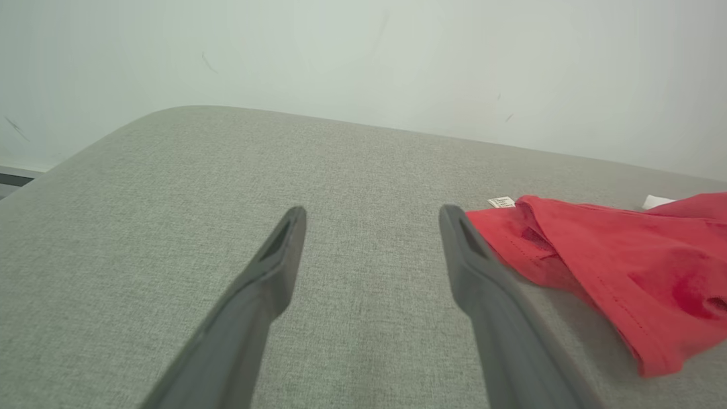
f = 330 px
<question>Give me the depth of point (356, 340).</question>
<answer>7.5 inches.</answer>
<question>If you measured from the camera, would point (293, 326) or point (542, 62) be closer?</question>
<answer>Point (293, 326).</answer>
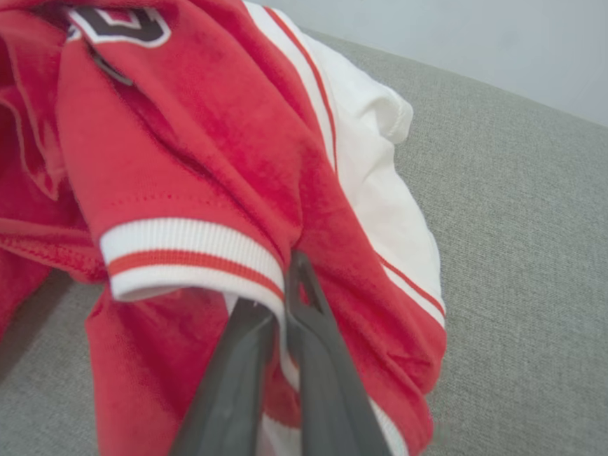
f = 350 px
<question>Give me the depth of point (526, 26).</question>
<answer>15.8 inches.</answer>
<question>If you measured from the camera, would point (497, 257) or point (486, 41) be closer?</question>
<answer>Point (497, 257).</answer>
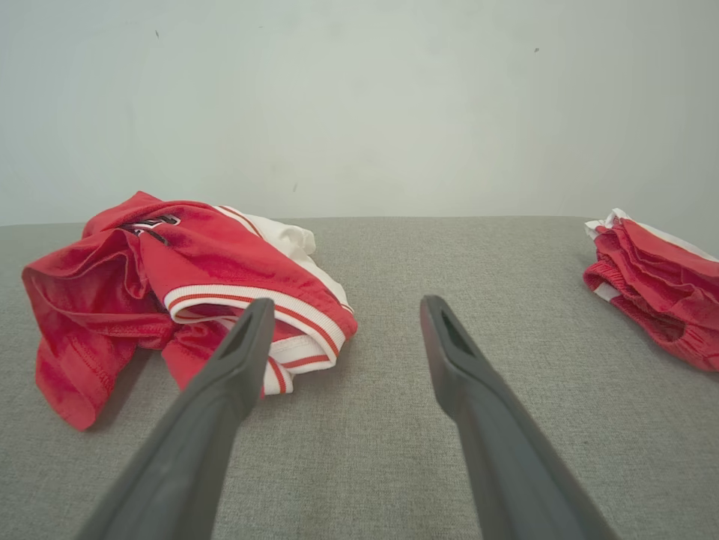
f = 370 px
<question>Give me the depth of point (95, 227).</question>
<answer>9.7 inches.</answer>
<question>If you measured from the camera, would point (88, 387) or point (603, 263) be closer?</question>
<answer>Point (88, 387).</answer>
